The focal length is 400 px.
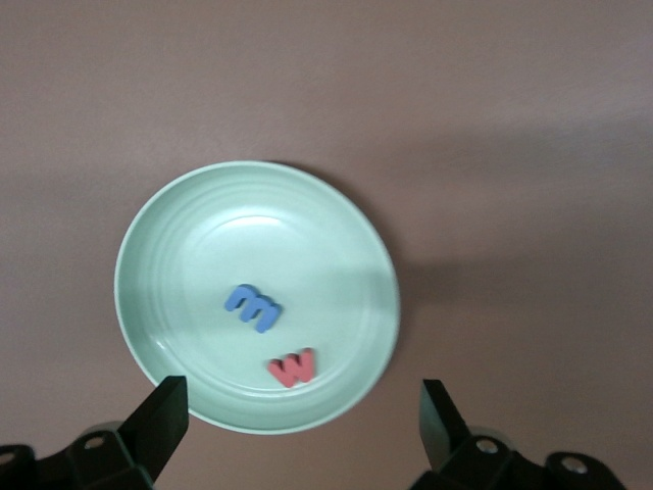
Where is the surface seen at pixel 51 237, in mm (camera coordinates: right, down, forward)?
(-216, -9, 304)

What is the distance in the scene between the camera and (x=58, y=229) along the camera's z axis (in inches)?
11.90

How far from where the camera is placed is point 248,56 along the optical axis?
0.263 meters

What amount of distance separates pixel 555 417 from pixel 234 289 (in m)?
0.262

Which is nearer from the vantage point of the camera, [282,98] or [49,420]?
[282,98]

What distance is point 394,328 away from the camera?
0.265m

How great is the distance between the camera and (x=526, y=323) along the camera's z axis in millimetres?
285

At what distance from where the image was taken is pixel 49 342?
1.066ft

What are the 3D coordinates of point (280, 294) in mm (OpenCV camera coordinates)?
(-37, 33, 292)

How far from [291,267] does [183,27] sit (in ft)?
0.586

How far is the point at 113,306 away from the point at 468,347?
0.909ft

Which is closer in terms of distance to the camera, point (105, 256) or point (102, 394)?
point (105, 256)

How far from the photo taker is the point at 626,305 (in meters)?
0.276

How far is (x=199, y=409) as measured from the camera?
29.9 cm

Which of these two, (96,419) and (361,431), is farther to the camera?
(96,419)

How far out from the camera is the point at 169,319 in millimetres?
300

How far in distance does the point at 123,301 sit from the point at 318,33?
22.9cm

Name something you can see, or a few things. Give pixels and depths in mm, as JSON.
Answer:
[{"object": "green plate", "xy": [153, 255], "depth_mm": 286}, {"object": "small blue lowercase letter", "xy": [253, 306], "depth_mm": 289}]
